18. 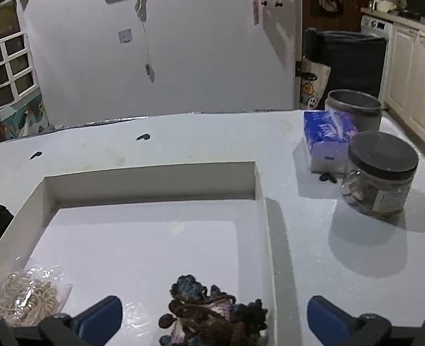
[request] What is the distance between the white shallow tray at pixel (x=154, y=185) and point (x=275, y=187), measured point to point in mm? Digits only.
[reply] 170
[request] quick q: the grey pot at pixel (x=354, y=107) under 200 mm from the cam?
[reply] Nope
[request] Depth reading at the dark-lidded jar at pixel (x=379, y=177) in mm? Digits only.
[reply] 327
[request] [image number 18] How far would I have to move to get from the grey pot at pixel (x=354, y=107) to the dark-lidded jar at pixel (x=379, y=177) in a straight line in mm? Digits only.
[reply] 216
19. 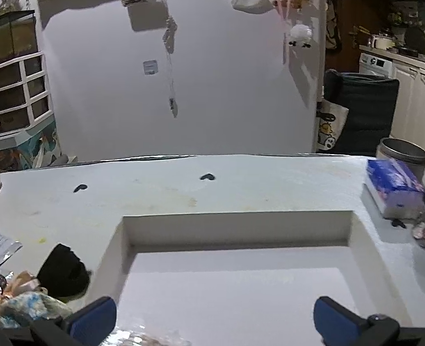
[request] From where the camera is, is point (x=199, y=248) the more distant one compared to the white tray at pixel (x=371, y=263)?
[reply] Yep
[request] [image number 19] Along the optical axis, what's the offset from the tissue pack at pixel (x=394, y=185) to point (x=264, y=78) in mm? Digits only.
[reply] 743
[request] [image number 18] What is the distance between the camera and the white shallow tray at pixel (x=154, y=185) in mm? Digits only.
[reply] 417
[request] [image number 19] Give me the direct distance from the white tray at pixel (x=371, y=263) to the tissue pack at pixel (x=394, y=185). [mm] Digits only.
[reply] 174
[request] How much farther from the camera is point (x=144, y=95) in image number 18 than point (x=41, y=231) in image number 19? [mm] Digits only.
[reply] 821
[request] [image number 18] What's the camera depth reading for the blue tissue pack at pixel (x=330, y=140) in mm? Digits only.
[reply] 421
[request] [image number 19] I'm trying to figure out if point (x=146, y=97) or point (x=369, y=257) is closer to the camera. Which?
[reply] point (x=369, y=257)
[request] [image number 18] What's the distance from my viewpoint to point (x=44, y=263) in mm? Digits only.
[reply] 337
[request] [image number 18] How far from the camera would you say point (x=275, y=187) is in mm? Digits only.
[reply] 426
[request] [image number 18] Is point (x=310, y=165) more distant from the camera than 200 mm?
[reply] Yep
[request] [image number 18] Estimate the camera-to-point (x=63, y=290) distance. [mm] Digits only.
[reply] 296
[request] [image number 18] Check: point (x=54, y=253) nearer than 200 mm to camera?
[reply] Nope
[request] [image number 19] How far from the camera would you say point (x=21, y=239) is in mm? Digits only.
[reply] 441
